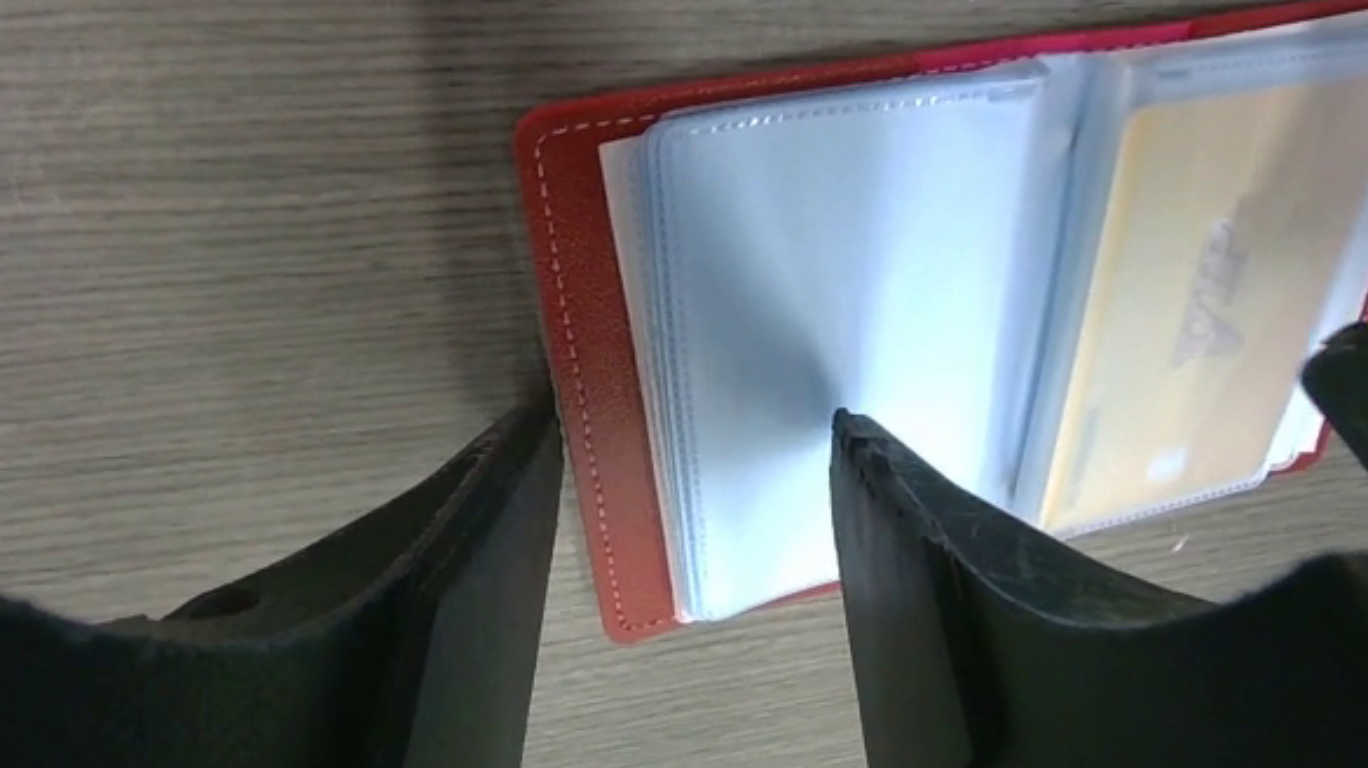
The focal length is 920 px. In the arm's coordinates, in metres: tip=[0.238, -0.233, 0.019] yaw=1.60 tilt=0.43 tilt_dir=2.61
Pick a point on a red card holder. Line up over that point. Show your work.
Red card holder: pixel (561, 136)
Where the gripper would land: (689, 425)
Gap right in the picture ≈ -0.018 m
Gap up in the picture ≈ 0.050 m
Picture right, in the arm's axes = (cos(yaw), sin(yaw)) = (cos(1.60), sin(1.60)) = (-0.029, 1.000)
Picture up, in the arm's axes = (-sin(yaw), cos(yaw)) = (-1.000, -0.029)
Move = gap right * picture right + gap up * picture up = -0.018 * (-0.029, 1.000) + 0.050 * (-1.000, -0.029) = (-0.049, -0.019) m
Target = tip + move = (0.238, -0.233) + (-0.049, -0.019) = (0.189, -0.252) m
Length of the move = sqrt((-0.049)^2 + (-0.019)^2) = 0.053 m
Lined up to begin with (within 0.02 m)? 0.053 >= 0.02, so no
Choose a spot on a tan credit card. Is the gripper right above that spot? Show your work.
Tan credit card: pixel (1237, 193)
Where the gripper would land: (689, 425)
Gap right in the picture ≈ 0.090 m
Gap up in the picture ≈ 0.034 m
Picture right, in the arm's axes = (cos(yaw), sin(yaw)) = (cos(1.60), sin(1.60)) = (-0.029, 1.000)
Picture up, in the arm's axes = (-sin(yaw), cos(yaw)) = (-1.000, -0.029)
Move = gap right * picture right + gap up * picture up = 0.090 * (-0.029, 1.000) + 0.034 * (-1.000, -0.029) = (-0.037, 0.089) m
Target = tip + move = (0.238, -0.233) + (-0.037, 0.089) = (0.201, -0.144) m
Length of the move = sqrt((-0.037)^2 + 0.089^2) = 0.096 m
Lined up (within 0.02 m)? 0.096 >= 0.02, so no
